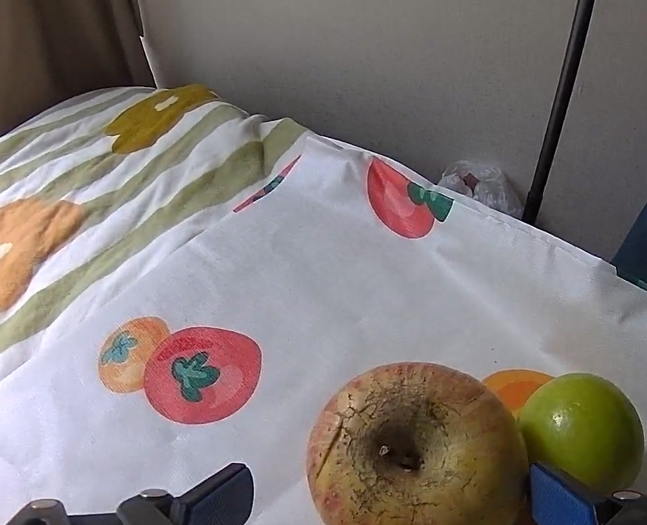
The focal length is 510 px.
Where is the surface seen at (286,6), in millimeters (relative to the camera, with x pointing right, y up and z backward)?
(-84, 498, -887)

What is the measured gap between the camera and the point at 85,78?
4.072ft

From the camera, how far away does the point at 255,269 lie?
29.0 cm

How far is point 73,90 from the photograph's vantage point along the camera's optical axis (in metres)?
1.229

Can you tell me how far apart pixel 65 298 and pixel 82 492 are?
1.439ft

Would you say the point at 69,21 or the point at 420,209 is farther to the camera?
the point at 69,21

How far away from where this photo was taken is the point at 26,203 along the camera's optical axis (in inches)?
29.88

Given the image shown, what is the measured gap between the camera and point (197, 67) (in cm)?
117.9

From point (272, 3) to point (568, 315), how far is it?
0.907 m

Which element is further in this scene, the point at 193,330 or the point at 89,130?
the point at 89,130

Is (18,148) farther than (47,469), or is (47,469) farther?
(18,148)

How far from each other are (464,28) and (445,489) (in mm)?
715

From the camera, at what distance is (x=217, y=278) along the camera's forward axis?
288mm

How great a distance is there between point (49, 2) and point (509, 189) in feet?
4.001

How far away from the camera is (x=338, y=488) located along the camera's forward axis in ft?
0.451

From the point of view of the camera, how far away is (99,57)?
48.85 inches

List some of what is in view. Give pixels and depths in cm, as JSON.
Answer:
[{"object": "black pole", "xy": [571, 59], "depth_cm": 43.1}, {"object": "striped flowered cover", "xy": [26, 205], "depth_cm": 75.2}, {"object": "green apple", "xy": [585, 432], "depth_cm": 14.4}, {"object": "wrinkled yellow-red apple", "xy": [419, 469], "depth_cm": 13.8}, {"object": "fruit-print cloth", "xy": [290, 266], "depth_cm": 28.9}]

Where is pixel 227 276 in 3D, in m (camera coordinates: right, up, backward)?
(-0.055, -0.007, -0.289)
